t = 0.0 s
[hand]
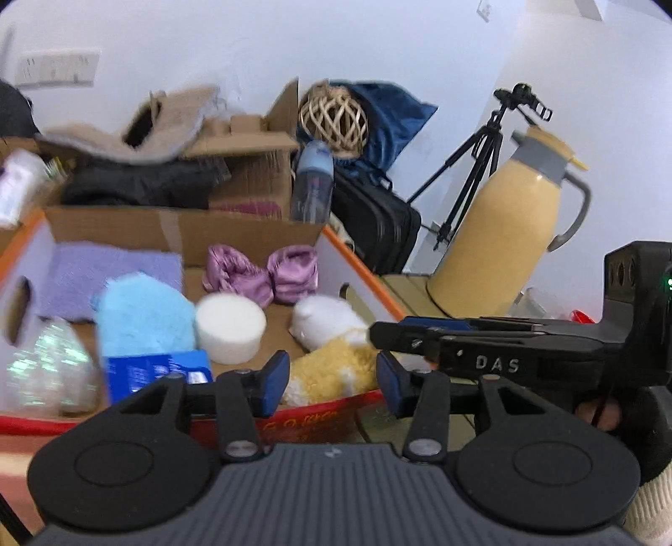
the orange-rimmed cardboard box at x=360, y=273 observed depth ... 31 centimetres
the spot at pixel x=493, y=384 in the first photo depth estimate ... 9 centimetres
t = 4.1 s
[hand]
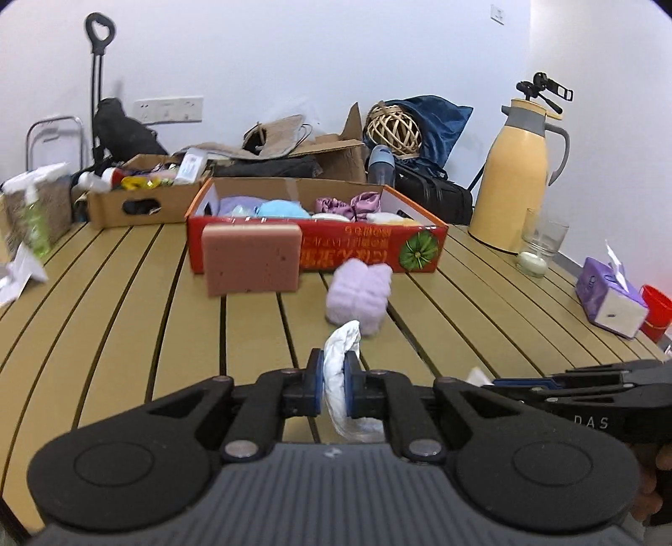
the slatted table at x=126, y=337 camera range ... 23 centimetres
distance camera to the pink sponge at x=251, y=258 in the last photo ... 30 centimetres
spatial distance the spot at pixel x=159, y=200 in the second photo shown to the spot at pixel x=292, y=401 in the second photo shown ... 47 centimetres
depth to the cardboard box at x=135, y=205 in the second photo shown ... 43 centimetres
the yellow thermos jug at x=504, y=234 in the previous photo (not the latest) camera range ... 37 centimetres
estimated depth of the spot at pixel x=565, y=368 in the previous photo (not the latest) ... 11 centimetres
